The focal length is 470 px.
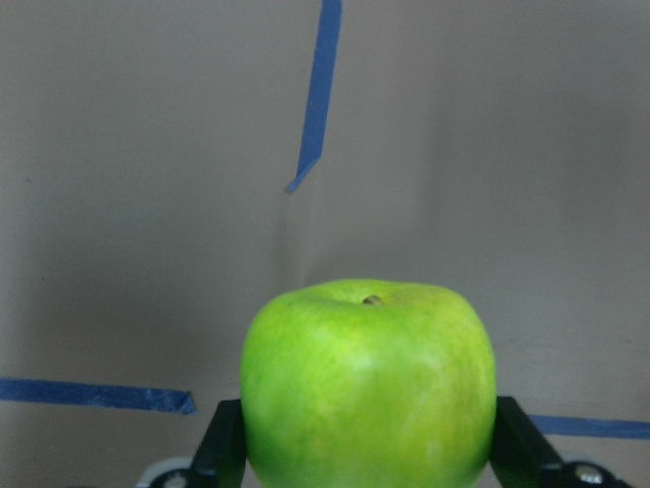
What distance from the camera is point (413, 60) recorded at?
0.718 feet

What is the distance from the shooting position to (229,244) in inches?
8.29

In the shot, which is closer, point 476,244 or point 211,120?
point 211,120

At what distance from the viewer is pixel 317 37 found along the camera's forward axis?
211mm

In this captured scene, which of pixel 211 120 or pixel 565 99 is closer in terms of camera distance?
pixel 211 120

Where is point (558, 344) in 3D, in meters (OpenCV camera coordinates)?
(0.118, 0.050, 0.242)

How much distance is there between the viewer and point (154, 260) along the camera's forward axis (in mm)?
206

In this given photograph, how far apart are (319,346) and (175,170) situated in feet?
0.367

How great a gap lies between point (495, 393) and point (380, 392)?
2.03 inches

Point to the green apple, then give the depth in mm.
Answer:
[368,380], 130 mm

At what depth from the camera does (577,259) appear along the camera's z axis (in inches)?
9.47

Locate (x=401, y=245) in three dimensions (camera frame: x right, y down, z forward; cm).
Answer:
(3.5, 0.0, 22.4)

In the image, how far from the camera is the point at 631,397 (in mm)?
252

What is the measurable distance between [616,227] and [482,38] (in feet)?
0.389

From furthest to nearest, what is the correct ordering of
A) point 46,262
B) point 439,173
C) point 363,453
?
point 439,173
point 46,262
point 363,453

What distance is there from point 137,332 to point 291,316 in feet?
0.305

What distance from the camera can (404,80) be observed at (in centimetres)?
21.9

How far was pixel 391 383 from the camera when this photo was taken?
130mm
